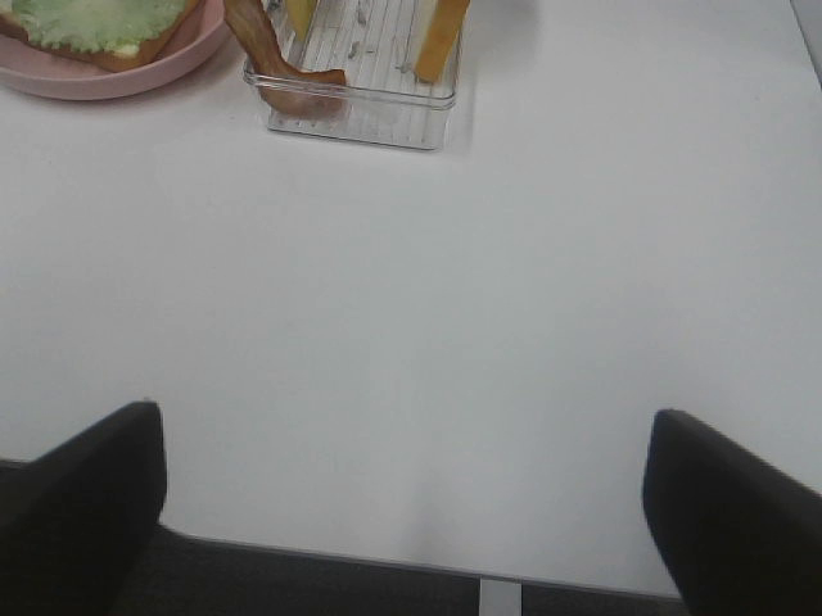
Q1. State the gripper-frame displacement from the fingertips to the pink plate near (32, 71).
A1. Left 0.247 m, then up 0.051 m, then forward 0.362 m.

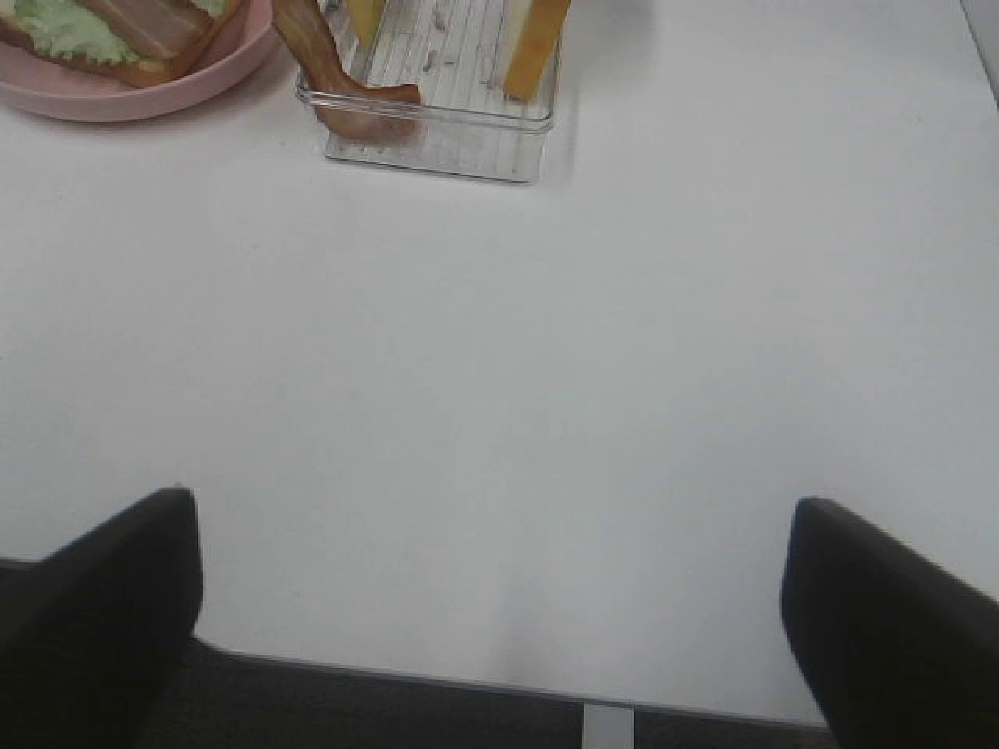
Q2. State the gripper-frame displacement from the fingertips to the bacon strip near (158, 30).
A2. Left 0.181 m, then up 0.080 m, then forward 0.371 m.

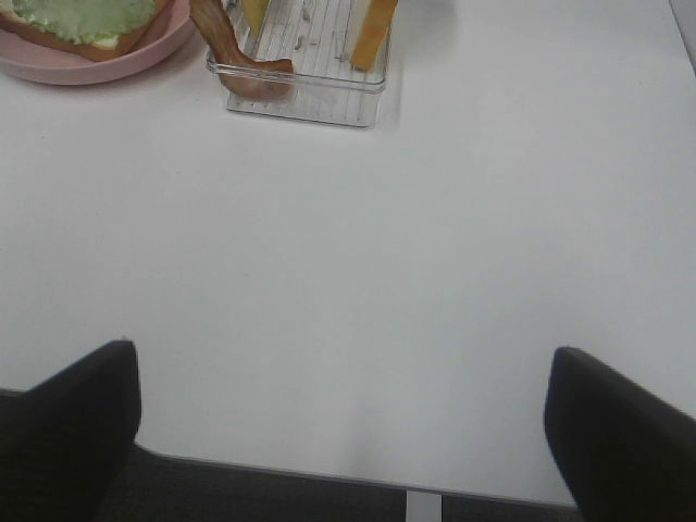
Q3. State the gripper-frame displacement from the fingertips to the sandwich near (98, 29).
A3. Left 0.188 m, then up 0.073 m, then forward 0.362 m.

